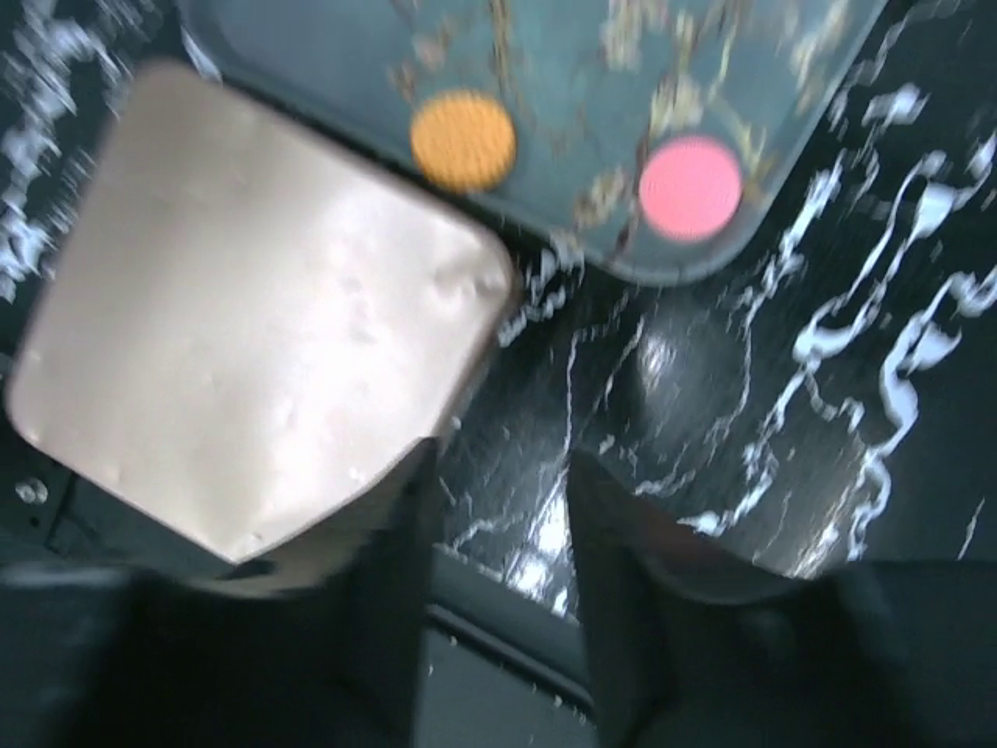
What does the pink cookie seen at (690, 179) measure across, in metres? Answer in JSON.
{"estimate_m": 0.045}
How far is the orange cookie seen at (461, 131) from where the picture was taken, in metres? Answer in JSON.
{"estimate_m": 0.278}
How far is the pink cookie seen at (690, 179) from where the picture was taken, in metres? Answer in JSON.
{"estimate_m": 0.275}
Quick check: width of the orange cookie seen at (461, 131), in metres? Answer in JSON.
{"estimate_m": 0.047}
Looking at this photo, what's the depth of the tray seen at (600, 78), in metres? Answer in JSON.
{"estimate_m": 0.283}
